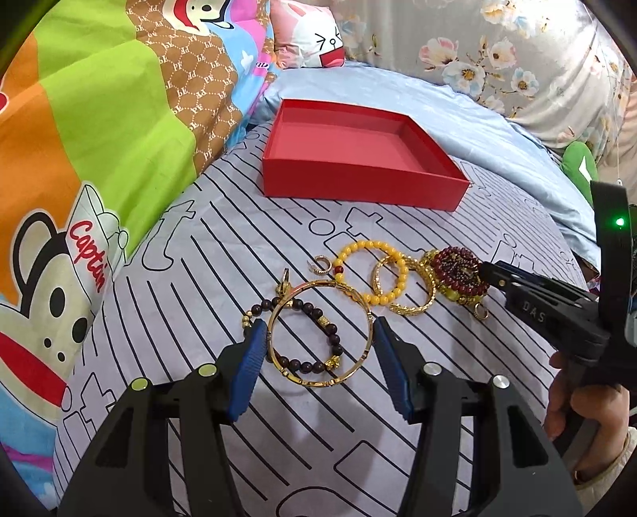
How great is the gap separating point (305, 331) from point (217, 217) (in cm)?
14.4

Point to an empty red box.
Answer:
[357, 167]

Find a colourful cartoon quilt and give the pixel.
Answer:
(79, 159)

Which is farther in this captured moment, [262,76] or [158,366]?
[262,76]

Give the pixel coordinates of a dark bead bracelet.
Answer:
(314, 313)

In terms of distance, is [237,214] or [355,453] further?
[237,214]

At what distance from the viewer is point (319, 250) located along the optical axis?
219mm

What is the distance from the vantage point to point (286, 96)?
1.376ft

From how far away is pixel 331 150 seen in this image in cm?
34.5

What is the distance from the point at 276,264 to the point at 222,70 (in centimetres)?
32.0

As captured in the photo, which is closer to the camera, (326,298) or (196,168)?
(326,298)

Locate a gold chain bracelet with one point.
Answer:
(414, 308)

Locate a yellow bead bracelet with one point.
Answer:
(361, 246)

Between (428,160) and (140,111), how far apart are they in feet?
1.326

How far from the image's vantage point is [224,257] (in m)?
0.202

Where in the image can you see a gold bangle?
[322,381]

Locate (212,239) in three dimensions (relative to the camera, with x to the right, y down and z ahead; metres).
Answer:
(-0.098, -0.018, 0.212)

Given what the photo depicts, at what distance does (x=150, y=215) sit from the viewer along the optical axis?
217 millimetres

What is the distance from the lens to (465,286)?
0.197m

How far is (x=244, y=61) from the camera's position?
0.314 meters

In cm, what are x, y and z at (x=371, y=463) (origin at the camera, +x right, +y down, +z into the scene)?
(3.4, 13.2, 11.4)

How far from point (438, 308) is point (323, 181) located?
167mm

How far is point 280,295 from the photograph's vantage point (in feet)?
0.609
